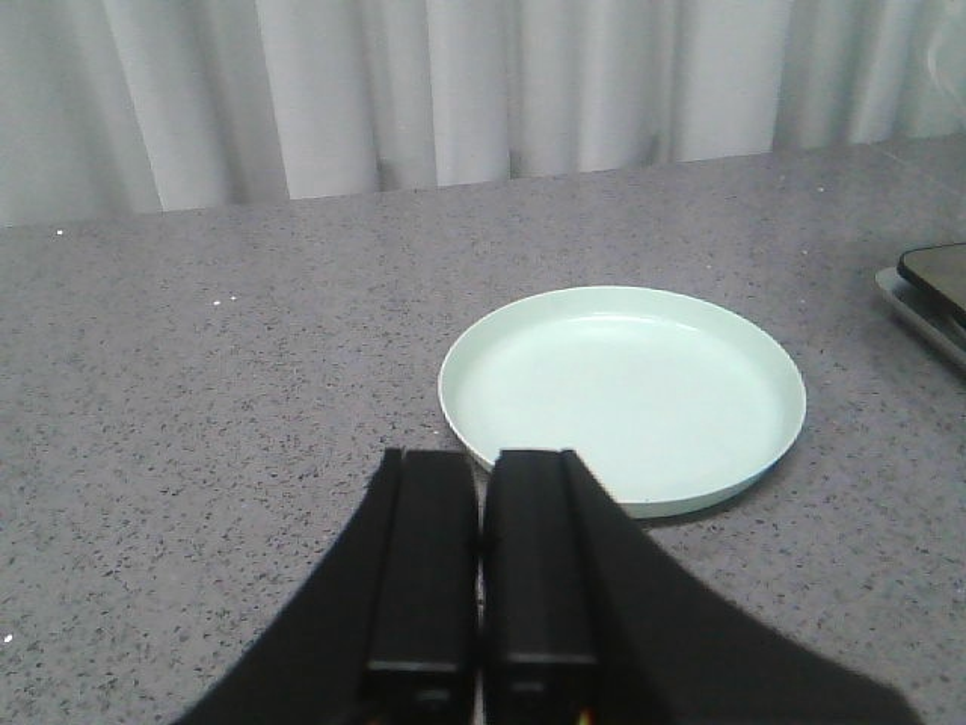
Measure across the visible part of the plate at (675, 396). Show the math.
Real size: about 18.3 cm
Edges: (456, 340), (788, 447)
Size in the image = sqrt((788 - 456)^2 + (447 - 340)^2) = 349 px
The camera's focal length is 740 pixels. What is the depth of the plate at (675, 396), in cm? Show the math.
Depth = focal length * real size / size in the image = 740 * 18.3 / 349 = 38.8 cm
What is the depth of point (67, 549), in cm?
33.4
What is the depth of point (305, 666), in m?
0.067
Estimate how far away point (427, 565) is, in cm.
8.6
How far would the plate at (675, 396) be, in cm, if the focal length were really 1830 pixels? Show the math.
Depth = focal length * real size / size in the image = 1830 * 18.3 / 349 = 96.0 cm
